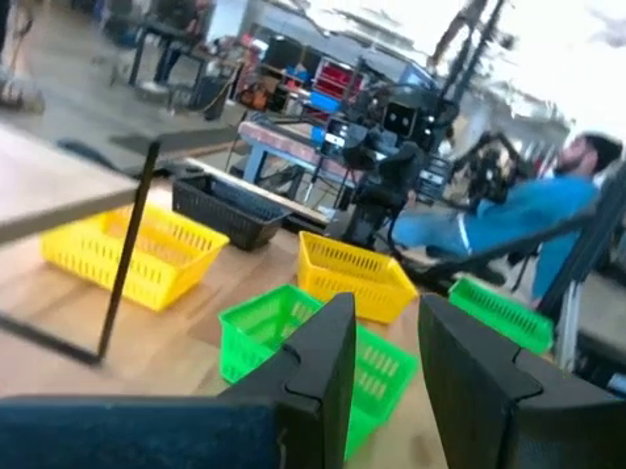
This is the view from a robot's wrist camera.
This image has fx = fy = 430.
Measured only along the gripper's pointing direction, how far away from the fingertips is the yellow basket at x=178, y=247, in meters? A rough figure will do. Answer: 0.36
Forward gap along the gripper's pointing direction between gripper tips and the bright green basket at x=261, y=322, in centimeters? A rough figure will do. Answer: 25
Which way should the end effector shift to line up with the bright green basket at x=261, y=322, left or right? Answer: left
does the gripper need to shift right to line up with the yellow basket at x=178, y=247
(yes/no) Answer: no
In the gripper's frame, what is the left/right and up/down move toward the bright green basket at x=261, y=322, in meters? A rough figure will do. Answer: 0.10 left, 0.15 down
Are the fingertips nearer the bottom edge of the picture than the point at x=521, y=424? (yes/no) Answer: no
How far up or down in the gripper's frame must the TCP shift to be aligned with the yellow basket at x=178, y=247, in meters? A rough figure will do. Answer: 0.12 down
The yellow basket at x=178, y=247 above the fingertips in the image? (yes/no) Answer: yes
